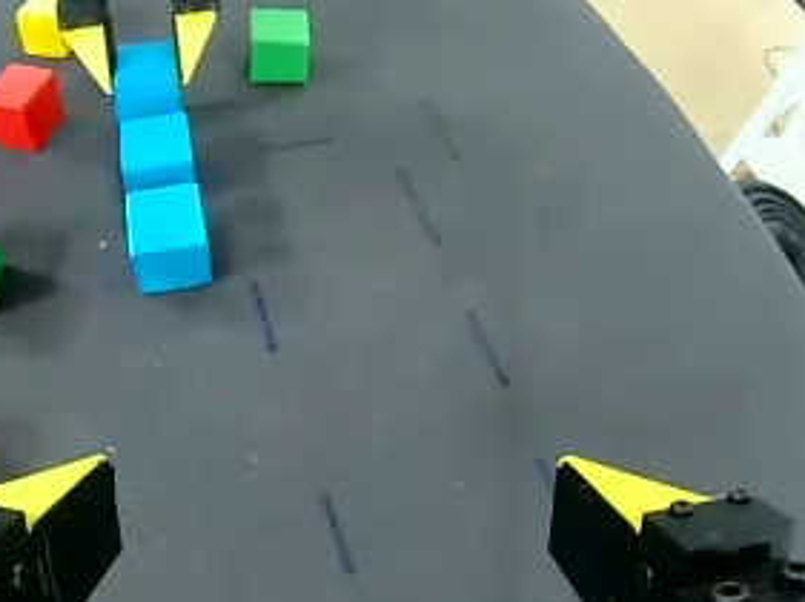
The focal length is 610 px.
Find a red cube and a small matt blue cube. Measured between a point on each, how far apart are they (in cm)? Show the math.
Red cube: pixel (24, 104), depth ≈ 24.7 cm
Small matt blue cube: pixel (170, 245), depth ≈ 21.6 cm
Offset across the image ≈ 11.0 cm
Depth offset = 24.7 - 21.6 = 3.1 cm
Straight-line distance = sqrt(offset across the image^2 + depth offset^2) = sqrt(11.0^2 + 3.1^2) = 11.4 cm
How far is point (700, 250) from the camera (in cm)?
29.0
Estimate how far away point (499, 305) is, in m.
0.26
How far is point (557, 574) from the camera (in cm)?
19.3
